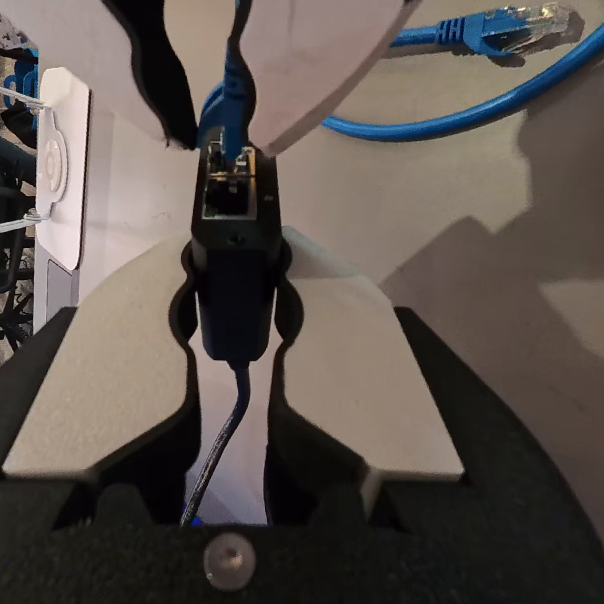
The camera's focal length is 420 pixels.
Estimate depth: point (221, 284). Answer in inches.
4.0 inches
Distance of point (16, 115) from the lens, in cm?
177.9 centimeters
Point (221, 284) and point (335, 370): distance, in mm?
37 millimeters
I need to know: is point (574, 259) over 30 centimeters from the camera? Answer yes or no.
no
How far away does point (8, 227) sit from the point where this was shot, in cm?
42.4 centimeters
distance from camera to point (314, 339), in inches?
3.5 inches
